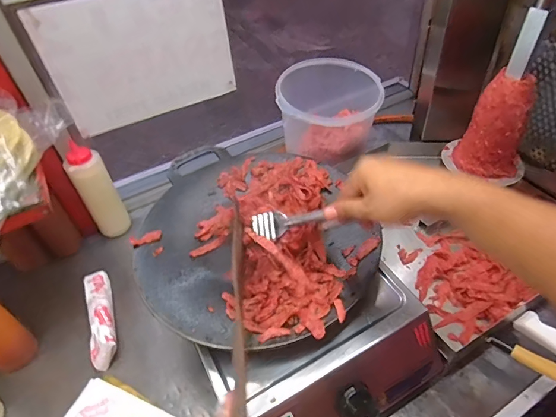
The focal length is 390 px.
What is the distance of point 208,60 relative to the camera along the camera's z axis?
2.443 ft

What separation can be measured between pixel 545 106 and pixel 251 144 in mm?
599

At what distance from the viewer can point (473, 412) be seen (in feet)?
1.687

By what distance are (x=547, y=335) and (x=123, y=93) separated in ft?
2.550

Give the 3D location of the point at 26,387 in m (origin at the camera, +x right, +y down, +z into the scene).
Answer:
(-0.385, 0.274, 0.624)

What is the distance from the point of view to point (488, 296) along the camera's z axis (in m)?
0.583

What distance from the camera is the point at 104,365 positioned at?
0.606m

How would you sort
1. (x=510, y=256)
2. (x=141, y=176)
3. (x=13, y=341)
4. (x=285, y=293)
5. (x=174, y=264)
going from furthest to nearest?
(x=141, y=176) → (x=13, y=341) → (x=174, y=264) → (x=285, y=293) → (x=510, y=256)

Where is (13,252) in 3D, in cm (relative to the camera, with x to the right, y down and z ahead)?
(-47.7, 7.9, 73.7)

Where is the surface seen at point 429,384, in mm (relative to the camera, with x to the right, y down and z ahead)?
(203, 236, 511)

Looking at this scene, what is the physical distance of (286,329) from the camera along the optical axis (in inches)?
17.68

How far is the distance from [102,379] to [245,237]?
0.323 m

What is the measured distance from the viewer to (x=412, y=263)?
2.110ft

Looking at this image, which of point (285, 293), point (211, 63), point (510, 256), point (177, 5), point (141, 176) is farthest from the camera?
point (141, 176)

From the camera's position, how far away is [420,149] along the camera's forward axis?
0.812 meters

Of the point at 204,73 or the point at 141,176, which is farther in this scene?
the point at 141,176

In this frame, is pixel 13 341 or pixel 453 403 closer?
pixel 453 403

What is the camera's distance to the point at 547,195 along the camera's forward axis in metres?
0.690

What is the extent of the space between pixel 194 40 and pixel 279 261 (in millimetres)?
457

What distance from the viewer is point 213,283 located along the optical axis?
0.520 meters

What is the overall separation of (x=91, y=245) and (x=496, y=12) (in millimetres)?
885

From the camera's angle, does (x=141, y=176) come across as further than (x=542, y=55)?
Yes

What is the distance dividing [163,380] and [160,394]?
0.063ft
